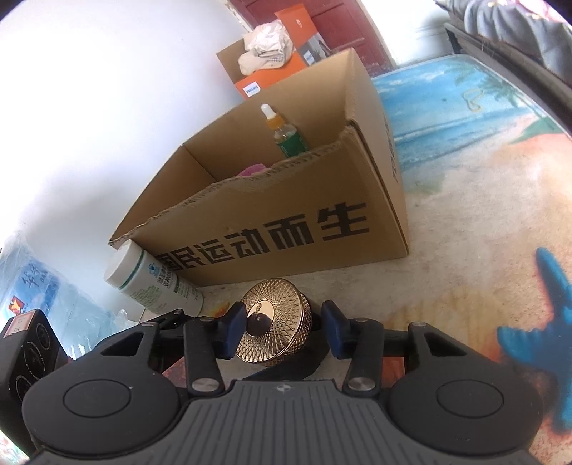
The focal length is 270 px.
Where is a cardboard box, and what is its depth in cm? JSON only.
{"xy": [326, 207], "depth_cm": 14.8}
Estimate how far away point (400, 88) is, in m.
0.336
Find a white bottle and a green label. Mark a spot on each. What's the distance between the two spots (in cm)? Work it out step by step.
White bottle: pixel (134, 272), depth ≈ 21.4 cm
Green label: pixel (292, 146), depth ≈ 30.4 cm
Difference in the image plane ≈ 20.3 cm
Depth difference = 30.4 - 21.4 = 9.0 cm
Distance = √(difference in the image plane² + depth difference²) = √(20.3² + 9.0²) = 22.2 cm
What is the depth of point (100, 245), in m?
0.713
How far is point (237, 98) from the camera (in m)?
1.300
